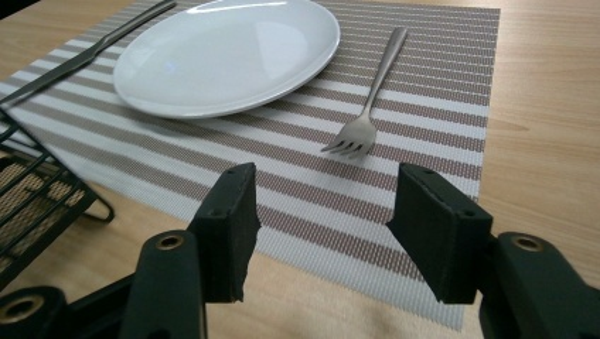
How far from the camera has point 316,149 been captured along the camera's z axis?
20.1 centimetres

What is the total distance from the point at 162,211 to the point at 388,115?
0.160m

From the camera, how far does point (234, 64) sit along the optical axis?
0.273 m

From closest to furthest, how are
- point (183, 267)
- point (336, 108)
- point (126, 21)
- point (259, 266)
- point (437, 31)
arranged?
point (183, 267) → point (259, 266) → point (336, 108) → point (437, 31) → point (126, 21)

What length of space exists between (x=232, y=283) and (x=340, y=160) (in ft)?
0.428

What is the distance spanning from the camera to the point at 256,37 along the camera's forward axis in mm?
298

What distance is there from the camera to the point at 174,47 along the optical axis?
0.303m

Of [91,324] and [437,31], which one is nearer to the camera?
[91,324]

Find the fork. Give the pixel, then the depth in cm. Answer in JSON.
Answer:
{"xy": [368, 106], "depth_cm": 21.8}

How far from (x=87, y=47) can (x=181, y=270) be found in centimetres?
39.6

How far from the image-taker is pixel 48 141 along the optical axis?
242mm

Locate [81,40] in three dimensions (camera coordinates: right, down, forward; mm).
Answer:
(-259, -153, 362)

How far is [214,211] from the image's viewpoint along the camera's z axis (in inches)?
2.87

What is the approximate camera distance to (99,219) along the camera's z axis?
0.184 m

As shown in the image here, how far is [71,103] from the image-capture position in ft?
0.899

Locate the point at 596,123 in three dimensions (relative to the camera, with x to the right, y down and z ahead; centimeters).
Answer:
(18.1, -2.8, 18.7)

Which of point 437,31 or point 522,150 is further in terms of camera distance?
point 437,31
